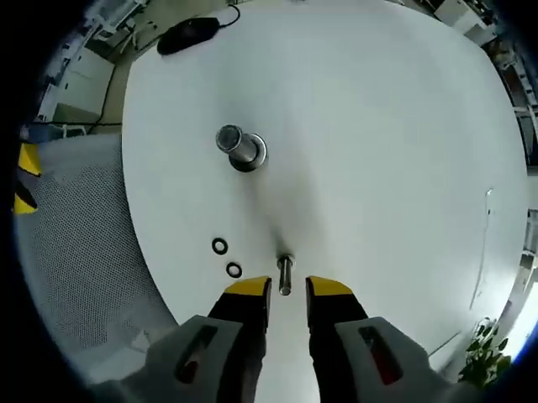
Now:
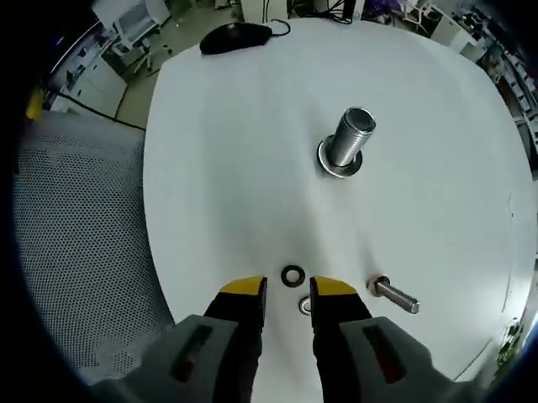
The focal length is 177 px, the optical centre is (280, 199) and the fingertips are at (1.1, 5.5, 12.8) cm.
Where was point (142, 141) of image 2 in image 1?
[119, 142]
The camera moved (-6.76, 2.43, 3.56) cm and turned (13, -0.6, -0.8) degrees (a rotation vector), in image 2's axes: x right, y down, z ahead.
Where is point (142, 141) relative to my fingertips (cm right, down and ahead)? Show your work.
Match in image 1: (119, 142)
Lens distortion: too large to triangulate
Depth ~ 17.2 cm
Right of the camera ~ -18.4 cm
Down from the camera ~ -7.8 cm
Offset = (right, down, depth) - fingertips = (-18.4, -7.8, 17.2) - (1.1, 5.5, 12.8) = (-19.5, -13.3, 4.4) cm
If I closed now, would that point be between the fingertips? no
